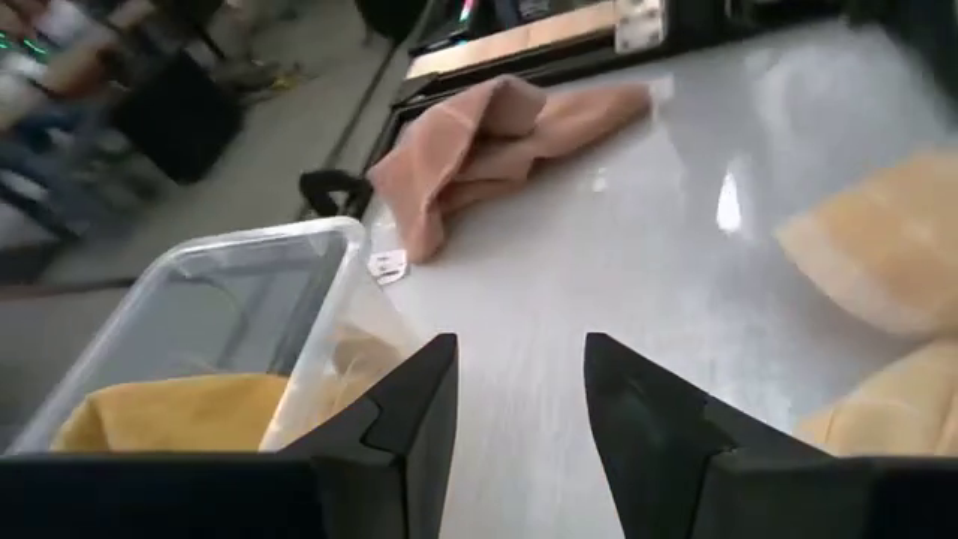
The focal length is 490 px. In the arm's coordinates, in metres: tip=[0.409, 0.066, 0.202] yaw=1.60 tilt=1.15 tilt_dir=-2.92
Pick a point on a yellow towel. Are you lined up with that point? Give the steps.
Yellow towel: at (873, 244)
Going straight down, the gripper lands: below the image
Error right in the image ≈ 0.157 m
Error up in the image ≈ 0.138 m
Image right, in the arm's axes = (cos(yaw), sin(yaw)) = (cos(1.60), sin(1.60)) = (-0.029, 1.000)
Image up, in the arm's axes = (-sin(yaw), cos(yaw)) = (-1.000, -0.029)
Move = error right * image right + error up * image up = 0.157 * (-0.029, 1.000) + 0.138 * (-1.000, -0.029) = (-0.143, 0.153) m
Target = tip + move = (0.409, 0.066) + (-0.143, 0.153) = (0.266, 0.219) m
Length of the move = sqrt((-0.143)^2 + 0.153^2) = 0.209 m
Lined up (within 0.02 m)? 0.209 >= 0.02, so no
